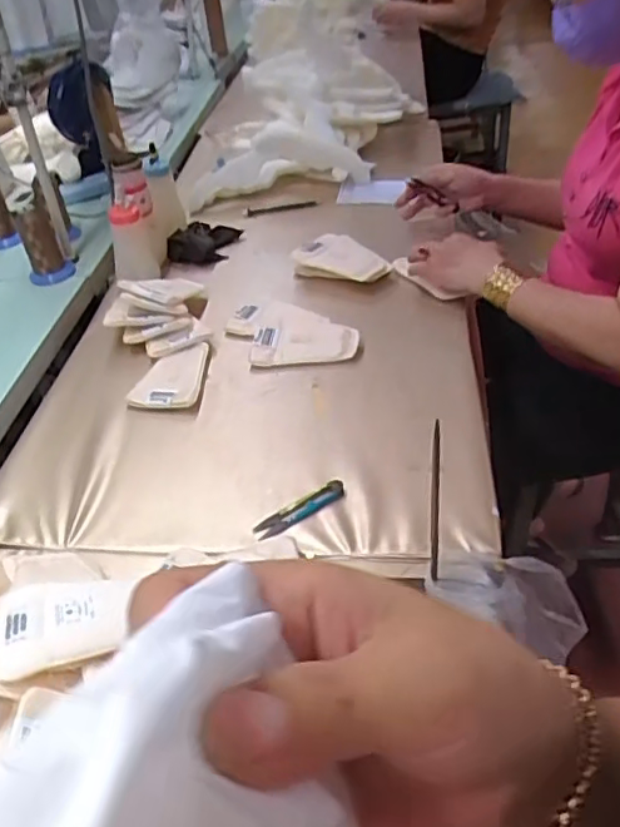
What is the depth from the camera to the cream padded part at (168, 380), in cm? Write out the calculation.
Opposite edges: (126, 402), (205, 371)
Physical span across the line of sight ~ 10.6 cm
Span in the image = sqrt((205 - 126)**2 + (402 - 371)**2) = 85 px
Focal length ~ 700 px
Depth = focal length * physical span / span in the image = 700 * 10.6 / 85 = 87.3 cm
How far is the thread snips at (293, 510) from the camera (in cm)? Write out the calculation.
Opposite edges: (255, 536), (343, 486)
Physical span across the line of sight ~ 9.8 cm
Span in the image = sqrt((343 - 255)**2 + (536 - 486)**2) = 101 px
Depth = focal length * physical span / span in the image = 700 * 9.8 / 101 = 67.9 cm
